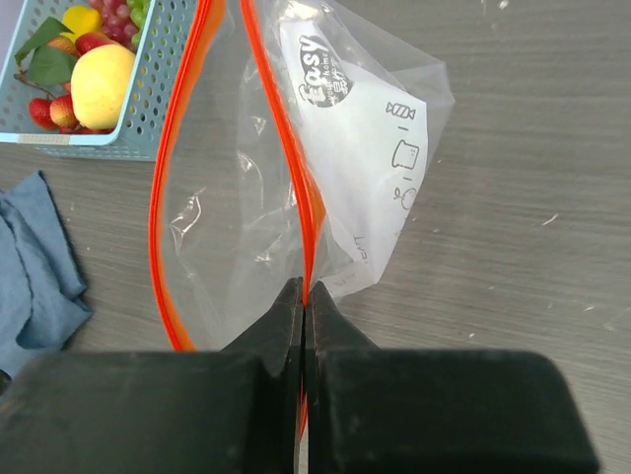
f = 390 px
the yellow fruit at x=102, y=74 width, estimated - 5.5 cm
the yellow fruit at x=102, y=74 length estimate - 8.4 cm
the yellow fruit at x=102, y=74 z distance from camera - 37.8 cm
